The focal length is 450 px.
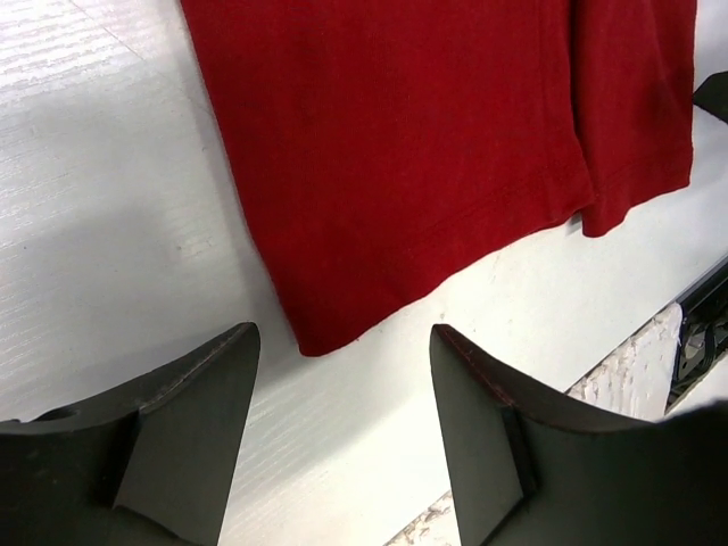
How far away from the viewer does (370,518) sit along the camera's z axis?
21.2 centimetres

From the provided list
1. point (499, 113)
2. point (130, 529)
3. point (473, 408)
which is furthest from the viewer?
point (499, 113)

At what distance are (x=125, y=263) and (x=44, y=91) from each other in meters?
0.04

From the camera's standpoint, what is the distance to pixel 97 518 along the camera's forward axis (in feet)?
0.21

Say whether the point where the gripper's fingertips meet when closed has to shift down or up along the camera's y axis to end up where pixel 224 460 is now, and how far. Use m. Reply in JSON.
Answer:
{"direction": "down", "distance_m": 0.030}

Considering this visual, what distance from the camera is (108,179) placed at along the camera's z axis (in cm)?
11.5

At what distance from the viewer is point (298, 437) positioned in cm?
17.4

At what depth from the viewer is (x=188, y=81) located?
0.12 metres

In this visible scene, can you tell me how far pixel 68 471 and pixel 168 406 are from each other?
0.091 feet

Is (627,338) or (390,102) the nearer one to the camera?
(390,102)

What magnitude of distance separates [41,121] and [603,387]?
1.076 ft

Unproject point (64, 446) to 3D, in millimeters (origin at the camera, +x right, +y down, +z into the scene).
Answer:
(-35, 20, 52)

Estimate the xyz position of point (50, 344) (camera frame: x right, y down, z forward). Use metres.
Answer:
(-0.083, 0.017, 0.119)

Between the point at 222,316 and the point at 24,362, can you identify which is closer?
the point at 24,362

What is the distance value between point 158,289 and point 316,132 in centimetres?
6.7

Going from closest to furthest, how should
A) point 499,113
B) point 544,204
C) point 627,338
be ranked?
1. point 499,113
2. point 544,204
3. point 627,338

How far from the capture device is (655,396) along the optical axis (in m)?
0.36

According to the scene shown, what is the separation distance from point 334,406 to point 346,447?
23 mm

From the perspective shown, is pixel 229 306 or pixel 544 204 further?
pixel 544 204

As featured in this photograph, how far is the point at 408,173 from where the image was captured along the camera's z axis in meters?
0.16

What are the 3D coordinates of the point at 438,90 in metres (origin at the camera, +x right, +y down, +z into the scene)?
(0.028, -0.067, 0.157)

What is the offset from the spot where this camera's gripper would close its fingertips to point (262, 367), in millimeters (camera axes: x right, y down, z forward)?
(-29, 14, 7)

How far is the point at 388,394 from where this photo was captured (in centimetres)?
19.3

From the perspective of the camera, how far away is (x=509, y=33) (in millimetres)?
168

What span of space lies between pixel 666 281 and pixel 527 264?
0.526ft

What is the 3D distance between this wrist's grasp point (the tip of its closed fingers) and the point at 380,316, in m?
0.02

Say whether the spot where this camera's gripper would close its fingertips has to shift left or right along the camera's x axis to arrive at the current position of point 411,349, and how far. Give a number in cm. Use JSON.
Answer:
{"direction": "right", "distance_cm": 2.8}
